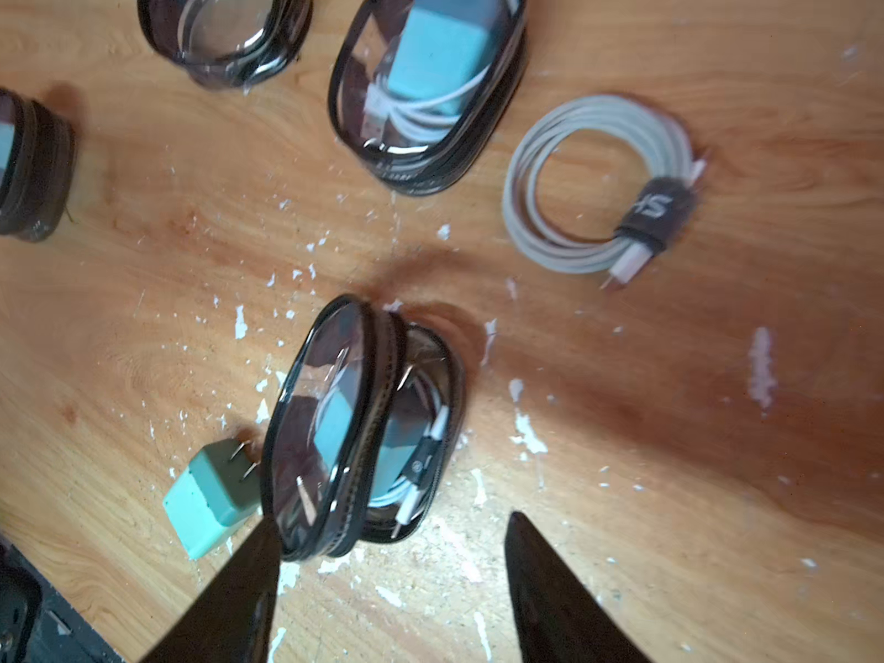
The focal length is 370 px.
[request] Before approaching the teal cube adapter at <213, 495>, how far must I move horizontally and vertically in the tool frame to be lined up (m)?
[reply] 0.099 to the left and 0.078 down
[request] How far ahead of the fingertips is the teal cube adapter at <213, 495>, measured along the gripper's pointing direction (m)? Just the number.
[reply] 0.076
